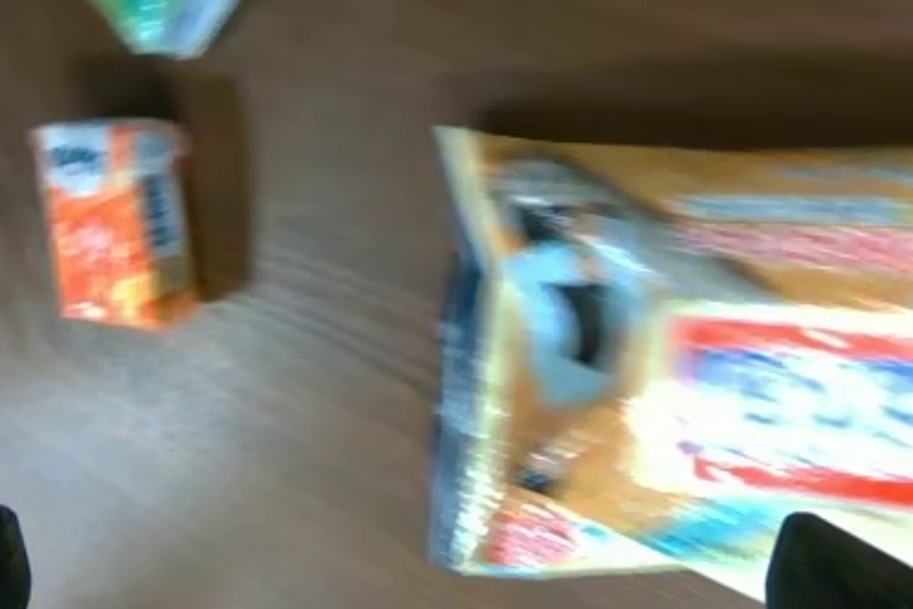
1. Sideways distance, fingertips to the orange carton at (112, 160)?
(a) right by 9.8 centimetres (b) left by 9.8 centimetres
b
2. Would the gripper still be short of the orange carton at (112, 160) after advancing 30 centimetres in the direction it points?
(a) No (b) Yes
a
